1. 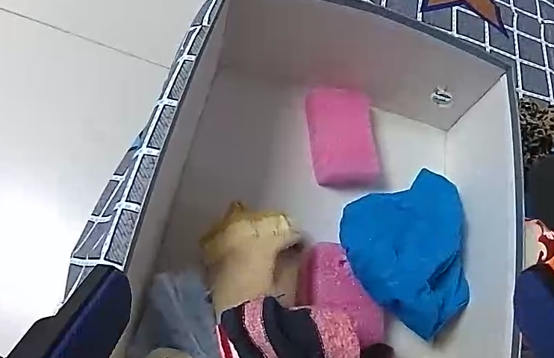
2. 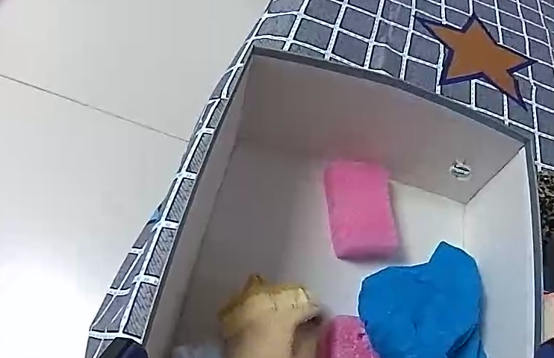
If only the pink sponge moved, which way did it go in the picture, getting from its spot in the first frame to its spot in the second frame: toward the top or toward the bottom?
toward the bottom
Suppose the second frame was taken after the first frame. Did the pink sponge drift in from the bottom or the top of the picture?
the top
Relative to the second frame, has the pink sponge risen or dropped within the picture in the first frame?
risen
